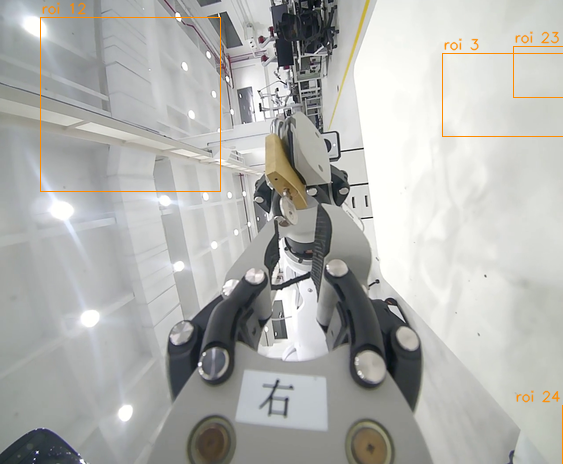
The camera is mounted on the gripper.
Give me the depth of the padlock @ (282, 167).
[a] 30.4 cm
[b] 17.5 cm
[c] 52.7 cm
[b]
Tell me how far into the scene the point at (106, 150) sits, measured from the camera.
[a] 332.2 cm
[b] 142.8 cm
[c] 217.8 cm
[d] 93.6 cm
[a]
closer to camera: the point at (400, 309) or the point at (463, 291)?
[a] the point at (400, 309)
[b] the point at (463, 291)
[b]
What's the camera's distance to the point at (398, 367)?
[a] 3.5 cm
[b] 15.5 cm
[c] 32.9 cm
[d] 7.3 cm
[d]
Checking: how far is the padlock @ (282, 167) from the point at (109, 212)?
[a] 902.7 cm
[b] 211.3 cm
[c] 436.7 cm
[c]
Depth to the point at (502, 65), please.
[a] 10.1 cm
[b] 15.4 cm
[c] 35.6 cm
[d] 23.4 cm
[b]
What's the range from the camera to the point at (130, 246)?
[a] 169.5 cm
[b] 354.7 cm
[b]
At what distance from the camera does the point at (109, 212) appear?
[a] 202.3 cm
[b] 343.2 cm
[b]
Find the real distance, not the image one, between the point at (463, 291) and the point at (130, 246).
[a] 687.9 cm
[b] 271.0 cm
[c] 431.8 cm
[c]
